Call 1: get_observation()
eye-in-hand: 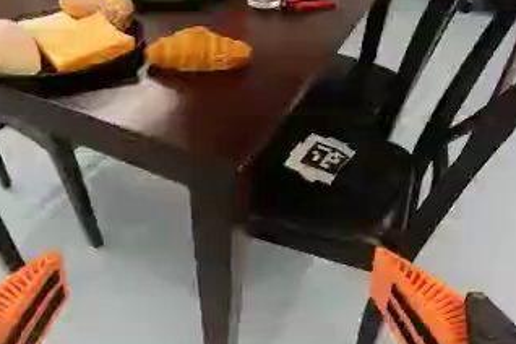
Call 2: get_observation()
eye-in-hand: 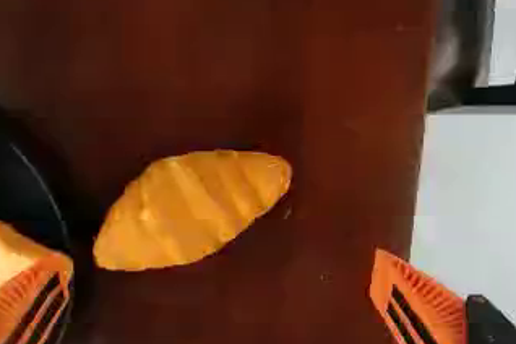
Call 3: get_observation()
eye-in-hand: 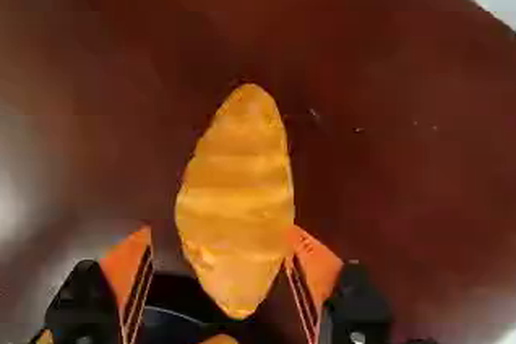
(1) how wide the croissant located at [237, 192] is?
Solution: 63 millimeters
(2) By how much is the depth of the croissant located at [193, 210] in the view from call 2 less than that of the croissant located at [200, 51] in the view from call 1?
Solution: 274 millimeters
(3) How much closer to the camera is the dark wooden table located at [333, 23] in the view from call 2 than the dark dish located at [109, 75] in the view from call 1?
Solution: 270 millimeters
